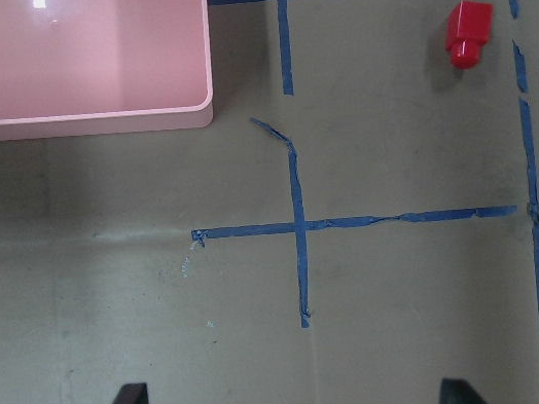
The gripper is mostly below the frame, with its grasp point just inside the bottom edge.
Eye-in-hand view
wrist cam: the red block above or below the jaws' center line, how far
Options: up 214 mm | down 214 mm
up 214 mm
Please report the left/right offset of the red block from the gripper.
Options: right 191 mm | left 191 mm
right 191 mm
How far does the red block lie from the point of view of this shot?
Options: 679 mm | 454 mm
454 mm
